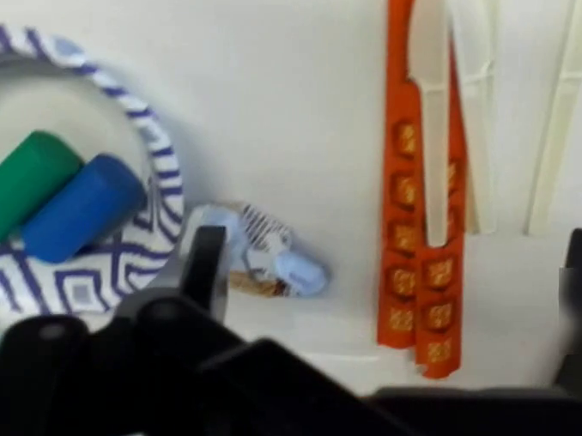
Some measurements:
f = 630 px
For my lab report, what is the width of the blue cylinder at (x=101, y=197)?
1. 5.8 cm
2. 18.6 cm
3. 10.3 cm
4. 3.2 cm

4

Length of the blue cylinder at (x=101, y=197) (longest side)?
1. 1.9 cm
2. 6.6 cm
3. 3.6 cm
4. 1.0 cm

2

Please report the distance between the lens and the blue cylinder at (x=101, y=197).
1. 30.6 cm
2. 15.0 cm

1

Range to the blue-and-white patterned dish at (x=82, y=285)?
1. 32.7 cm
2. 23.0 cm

1

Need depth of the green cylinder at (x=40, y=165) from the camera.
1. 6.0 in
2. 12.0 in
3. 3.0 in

2

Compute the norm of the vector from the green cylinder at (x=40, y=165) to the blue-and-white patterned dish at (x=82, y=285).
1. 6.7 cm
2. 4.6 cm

1

